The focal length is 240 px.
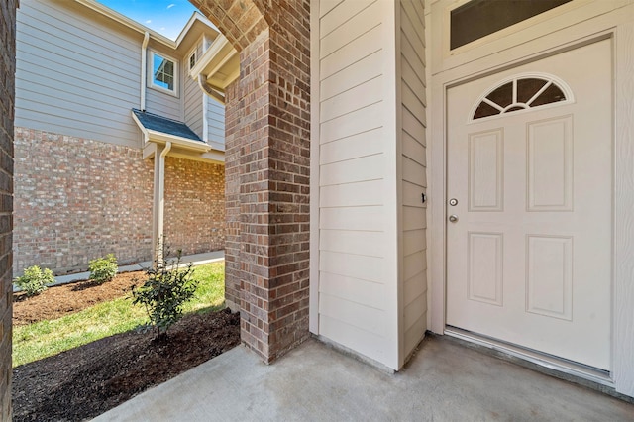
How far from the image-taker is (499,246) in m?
1.74

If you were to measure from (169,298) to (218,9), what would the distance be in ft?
7.42

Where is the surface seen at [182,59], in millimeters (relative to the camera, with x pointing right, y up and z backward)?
(-3409, 3837, -6113)

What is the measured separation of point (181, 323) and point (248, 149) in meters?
1.89

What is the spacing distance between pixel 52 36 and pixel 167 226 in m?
4.02

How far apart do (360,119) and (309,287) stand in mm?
1349

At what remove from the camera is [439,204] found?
1.95 m

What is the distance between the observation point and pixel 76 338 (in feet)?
7.29

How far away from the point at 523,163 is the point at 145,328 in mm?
3102

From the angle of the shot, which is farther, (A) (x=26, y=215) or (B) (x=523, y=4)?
(A) (x=26, y=215)

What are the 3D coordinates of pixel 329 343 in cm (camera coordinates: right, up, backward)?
(10, -102, -186)

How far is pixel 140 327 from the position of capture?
1978 mm

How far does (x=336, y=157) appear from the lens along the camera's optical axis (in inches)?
72.2

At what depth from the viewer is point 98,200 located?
4.75m

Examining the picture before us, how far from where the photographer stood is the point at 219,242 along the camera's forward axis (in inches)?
254

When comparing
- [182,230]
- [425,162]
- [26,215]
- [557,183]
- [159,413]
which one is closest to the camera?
[159,413]

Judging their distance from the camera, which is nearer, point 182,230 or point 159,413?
point 159,413

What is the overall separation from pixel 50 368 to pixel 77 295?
2.11 metres

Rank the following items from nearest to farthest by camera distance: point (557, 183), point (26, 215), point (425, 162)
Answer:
1. point (557, 183)
2. point (425, 162)
3. point (26, 215)

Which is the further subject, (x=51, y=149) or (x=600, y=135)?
(x=51, y=149)

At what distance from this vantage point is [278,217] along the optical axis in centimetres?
172

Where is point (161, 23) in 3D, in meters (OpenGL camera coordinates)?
(-3.43, 4.16, -5.33)

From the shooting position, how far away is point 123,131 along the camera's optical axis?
5.14m
